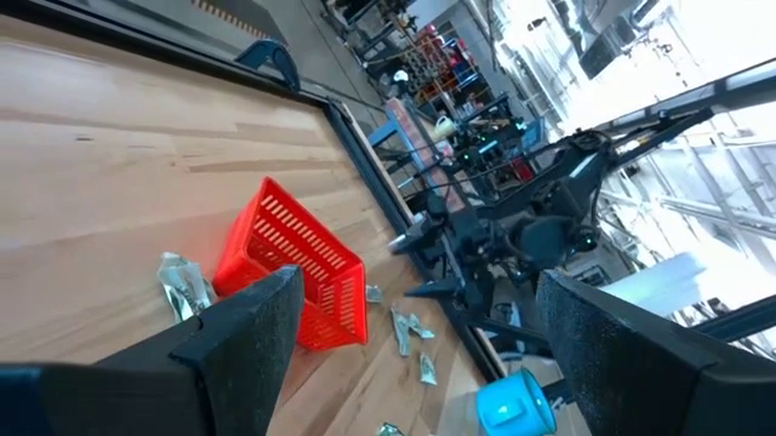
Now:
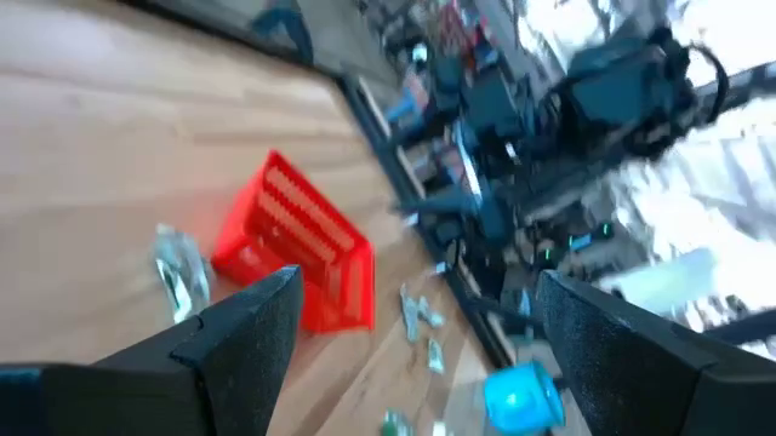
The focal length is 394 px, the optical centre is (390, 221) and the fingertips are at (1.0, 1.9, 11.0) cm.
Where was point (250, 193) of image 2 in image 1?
[247, 218]
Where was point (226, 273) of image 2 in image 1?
[226, 294]
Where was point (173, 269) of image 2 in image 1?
[179, 292]
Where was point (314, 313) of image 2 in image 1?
[310, 329]
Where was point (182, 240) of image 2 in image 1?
[186, 264]
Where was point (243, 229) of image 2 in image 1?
[241, 252]
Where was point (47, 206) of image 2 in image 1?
[62, 238]
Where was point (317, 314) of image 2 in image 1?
[312, 330]
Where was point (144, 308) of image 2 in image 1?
[152, 329]
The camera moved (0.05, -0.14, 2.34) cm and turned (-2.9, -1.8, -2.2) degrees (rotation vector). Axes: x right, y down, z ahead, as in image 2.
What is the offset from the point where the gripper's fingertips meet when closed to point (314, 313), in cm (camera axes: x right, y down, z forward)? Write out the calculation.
Same point in image 1: (310, 329)
Lens distortion: small
Corrected for the turn = (310, 329) rotated by (2.9, 1.8, 2.2) degrees = (320, 304)
Parallax in y = 304 - 313 = -9 px, too small to triangulate
Depth by eye ~ 33.1 cm
Right of the camera = (x - centre x) * depth / focal length = (314 - 390) * 33.1 / 394 = -6.4 cm
Down from the camera = (y - centre y) * depth / focal length = (313 - 221) * 33.1 / 394 = 7.7 cm
From the fingertips = (right, down, depth) - fingertips = (-6.4, 7.7, 33.1) - (1.0, 1.9, 11.0) = (-7.4, 5.8, 22.1) cm
Between the fingers? no
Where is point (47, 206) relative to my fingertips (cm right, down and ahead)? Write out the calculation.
Same point in image 1: (62, 238)
Lens distortion: small
Corrected for the turn = (62, 238) rotated by (2.9, 1.8, 2.2) degrees = (82, 206)
Parallax in x = 82 - 47 = 35 px
Pixels from centre = 82 - 390 = -308 px
Depth = (focal length * move right - pixels from centre * move ahead) / parallax = (394 * 0.05 - (-308) * 2.34) / 35 = (19.7 - (-720.72)) / 35 = 740.42 / 35 = 21.2 cm
Right of the camera ~ -18.7 cm
Down from the camera ~ -0.8 cm
From the fingertips = (right, down, depth) - fingertips = (-18.7, -0.8, 21.2) - (1.0, 1.9, 11.0) = (-19.7, -2.7, 10.2) cm
Between the fingers? no
